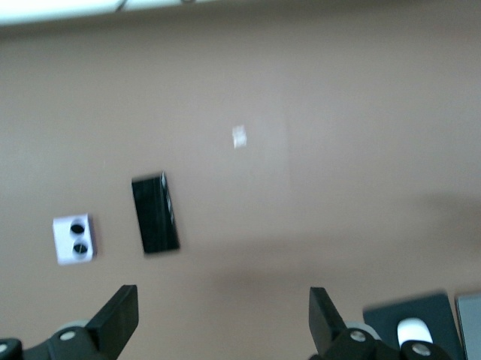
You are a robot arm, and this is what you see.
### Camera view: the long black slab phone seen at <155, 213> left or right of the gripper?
Left.

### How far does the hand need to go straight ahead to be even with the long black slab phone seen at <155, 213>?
41.1 cm.

